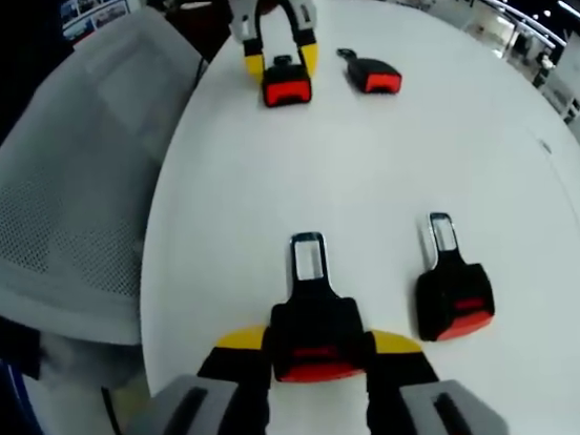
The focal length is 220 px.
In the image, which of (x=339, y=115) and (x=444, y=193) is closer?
(x=444, y=193)

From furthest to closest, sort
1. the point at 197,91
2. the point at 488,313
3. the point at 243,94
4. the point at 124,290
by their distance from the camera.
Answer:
the point at 197,91
the point at 243,94
the point at 124,290
the point at 488,313

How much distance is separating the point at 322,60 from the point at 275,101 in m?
0.149

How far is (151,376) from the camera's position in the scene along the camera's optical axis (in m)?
0.110

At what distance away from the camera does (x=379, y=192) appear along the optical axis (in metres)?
0.159

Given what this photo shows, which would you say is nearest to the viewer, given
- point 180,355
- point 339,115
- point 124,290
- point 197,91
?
point 180,355

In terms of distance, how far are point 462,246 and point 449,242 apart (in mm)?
14

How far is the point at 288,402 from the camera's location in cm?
10.0

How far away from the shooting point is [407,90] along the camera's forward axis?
22.6 cm

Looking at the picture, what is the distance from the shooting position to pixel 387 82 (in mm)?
203

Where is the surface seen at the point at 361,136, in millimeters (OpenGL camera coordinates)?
(65, 76, -188)

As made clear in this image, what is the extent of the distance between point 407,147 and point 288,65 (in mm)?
163

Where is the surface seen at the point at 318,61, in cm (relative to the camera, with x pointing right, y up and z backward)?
(3.7, 23.6, -27.2)

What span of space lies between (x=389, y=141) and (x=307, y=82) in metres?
0.100

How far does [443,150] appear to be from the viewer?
0.175 m

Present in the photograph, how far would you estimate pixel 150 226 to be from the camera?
0.168 m

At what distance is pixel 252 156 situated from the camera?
0.188m

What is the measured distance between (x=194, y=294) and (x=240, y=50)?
1.386 feet

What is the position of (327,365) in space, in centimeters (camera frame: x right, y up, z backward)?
(1.7, -7.2, -9.0)

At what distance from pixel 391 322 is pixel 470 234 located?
9.9 centimetres

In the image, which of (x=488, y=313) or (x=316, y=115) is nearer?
(x=488, y=313)

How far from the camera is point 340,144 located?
0.185 m
